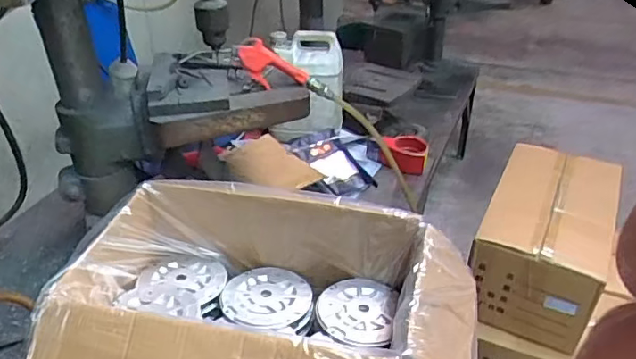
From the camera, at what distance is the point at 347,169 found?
3.858 ft

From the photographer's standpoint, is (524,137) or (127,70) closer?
(127,70)

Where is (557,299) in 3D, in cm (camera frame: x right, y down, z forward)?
(46.2, 23.2, 104.1)

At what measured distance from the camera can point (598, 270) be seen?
3.183ft

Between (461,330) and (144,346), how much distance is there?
1.264ft

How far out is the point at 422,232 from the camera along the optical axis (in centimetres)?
74.5

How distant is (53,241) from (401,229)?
73.2 centimetres

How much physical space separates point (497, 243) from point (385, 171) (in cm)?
29.4

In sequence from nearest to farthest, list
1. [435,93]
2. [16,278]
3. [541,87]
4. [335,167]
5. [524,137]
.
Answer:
[16,278], [335,167], [435,93], [524,137], [541,87]

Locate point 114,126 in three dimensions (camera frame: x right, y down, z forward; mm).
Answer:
(-336, -88, 897)

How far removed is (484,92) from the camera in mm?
2622

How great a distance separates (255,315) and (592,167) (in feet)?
2.844

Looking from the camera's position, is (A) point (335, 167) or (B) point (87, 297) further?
(A) point (335, 167)

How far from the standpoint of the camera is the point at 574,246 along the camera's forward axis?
3.326ft

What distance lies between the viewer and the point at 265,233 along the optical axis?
0.850m

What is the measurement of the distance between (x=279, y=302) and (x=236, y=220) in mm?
144

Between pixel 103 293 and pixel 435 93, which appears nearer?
pixel 103 293

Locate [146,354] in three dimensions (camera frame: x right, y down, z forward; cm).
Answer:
(-19.6, 19.9, 62.0)

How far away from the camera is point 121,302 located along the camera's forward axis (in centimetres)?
78.5

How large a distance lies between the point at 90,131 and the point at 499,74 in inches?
92.74

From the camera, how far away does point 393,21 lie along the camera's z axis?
1880 millimetres

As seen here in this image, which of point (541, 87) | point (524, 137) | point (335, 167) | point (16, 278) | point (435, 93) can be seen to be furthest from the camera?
point (541, 87)

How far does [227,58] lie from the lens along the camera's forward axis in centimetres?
91.9
